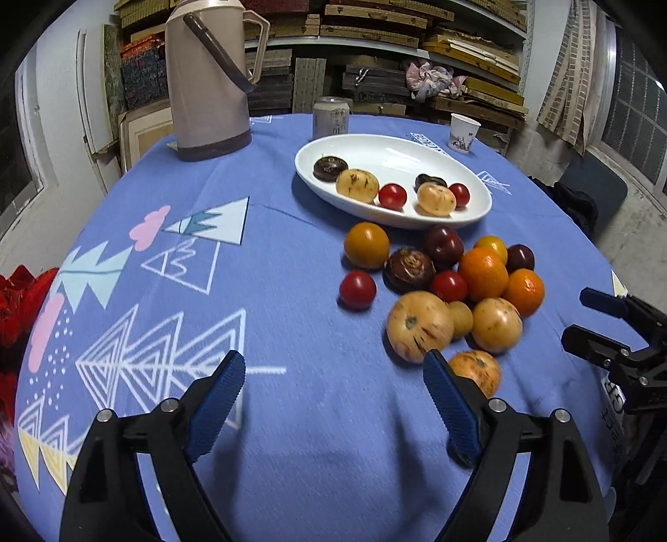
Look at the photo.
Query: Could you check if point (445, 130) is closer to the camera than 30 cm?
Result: no
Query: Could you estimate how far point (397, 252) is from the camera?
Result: 21.1 cm
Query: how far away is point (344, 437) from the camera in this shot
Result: 13.1 cm
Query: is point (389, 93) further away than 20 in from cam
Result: yes
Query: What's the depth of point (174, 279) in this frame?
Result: 20.1 cm
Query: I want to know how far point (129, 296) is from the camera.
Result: 18.4 cm
